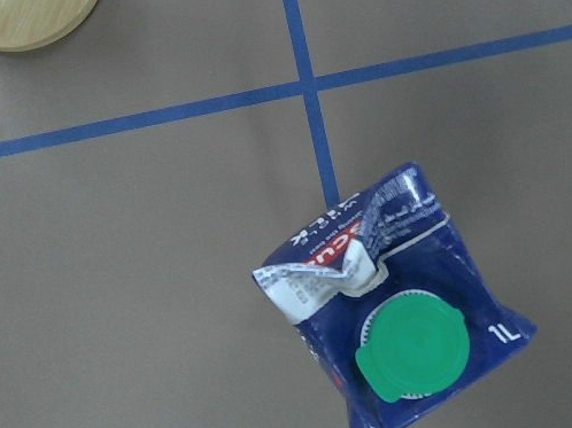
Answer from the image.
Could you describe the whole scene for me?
A dented, mostly blue carton with a green cap sits on a grey surface. Blue lines cross on the surface behind it. The edge of a round, light tan object shows in the top left corner.
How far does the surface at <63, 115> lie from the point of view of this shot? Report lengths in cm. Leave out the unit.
37.5
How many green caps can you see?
Just one
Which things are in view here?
There is a crumpled carton with a round cap, part of a round tan object, and a grey surface with blue lines.
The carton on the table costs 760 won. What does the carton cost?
The carton costs 760 won.
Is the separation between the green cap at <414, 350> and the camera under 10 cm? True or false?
false
